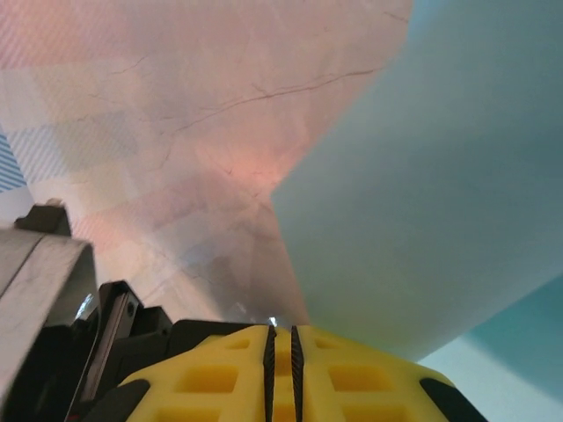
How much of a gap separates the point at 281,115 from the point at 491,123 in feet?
0.187

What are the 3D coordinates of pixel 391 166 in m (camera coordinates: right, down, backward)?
(0.029, -0.012, -0.087)

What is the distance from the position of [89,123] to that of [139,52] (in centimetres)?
10.2

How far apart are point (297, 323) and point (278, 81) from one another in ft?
0.313

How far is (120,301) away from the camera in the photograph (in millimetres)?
148

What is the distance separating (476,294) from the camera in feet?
0.275

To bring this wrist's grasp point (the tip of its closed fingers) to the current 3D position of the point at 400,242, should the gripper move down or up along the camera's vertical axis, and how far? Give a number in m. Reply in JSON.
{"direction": "up", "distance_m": 0.027}

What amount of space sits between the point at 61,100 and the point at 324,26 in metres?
0.241

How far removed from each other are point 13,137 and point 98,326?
0.440 m

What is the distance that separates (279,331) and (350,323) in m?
0.032

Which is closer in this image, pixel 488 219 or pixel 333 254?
pixel 488 219

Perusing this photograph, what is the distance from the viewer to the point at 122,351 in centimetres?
12.1

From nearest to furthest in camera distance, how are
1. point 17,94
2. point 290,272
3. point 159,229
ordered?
1. point 290,272
2. point 159,229
3. point 17,94

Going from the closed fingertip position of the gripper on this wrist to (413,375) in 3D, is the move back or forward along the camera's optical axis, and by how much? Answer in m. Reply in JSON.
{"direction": "back", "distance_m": 0.030}

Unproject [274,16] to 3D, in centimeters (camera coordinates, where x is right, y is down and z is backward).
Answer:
(-0.1, -5.3, -9.3)

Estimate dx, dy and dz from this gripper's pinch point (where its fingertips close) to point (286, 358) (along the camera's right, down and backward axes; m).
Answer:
(0.002, 0.019, -0.034)

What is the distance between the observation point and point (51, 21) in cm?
20.5

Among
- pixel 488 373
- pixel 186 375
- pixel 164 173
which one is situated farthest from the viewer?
pixel 164 173

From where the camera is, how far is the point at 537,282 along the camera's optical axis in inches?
2.88

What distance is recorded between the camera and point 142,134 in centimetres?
17.8

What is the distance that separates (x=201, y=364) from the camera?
0.069 m

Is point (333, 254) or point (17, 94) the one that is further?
point (17, 94)

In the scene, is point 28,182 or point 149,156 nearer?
point 149,156

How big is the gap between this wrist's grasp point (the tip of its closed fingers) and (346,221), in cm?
3.9

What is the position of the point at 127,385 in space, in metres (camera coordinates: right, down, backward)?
(-0.027, 0.031, -0.061)

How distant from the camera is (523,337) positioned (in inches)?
3.13

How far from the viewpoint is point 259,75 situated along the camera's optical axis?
0.346 feet
